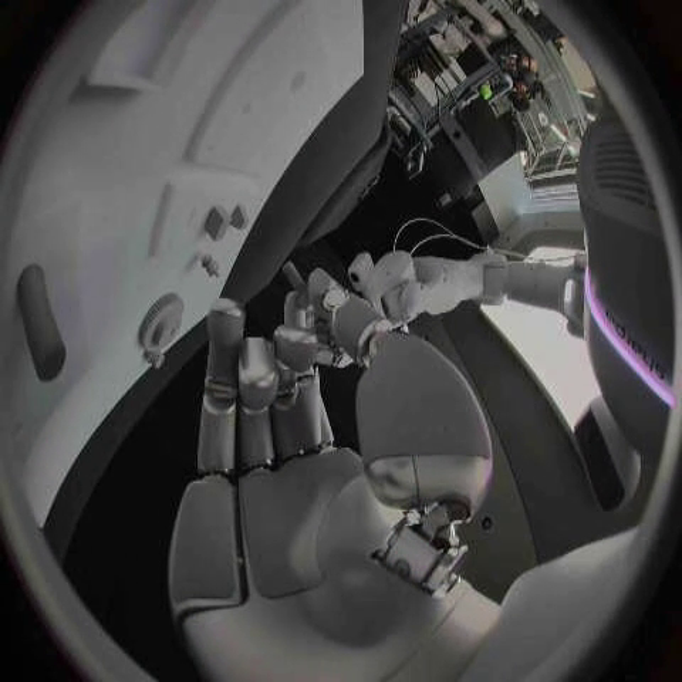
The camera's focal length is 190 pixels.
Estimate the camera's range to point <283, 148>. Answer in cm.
16.8 centimetres from the camera.

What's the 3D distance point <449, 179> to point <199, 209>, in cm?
They're about 121.5 centimetres apart.

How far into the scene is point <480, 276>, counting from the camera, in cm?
The camera is 37.5 centimetres from point <480, 276>.

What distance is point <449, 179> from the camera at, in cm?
Looks like 82.8 centimetres.

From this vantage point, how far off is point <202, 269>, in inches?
7.7 inches or so.

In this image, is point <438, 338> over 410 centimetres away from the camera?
nope

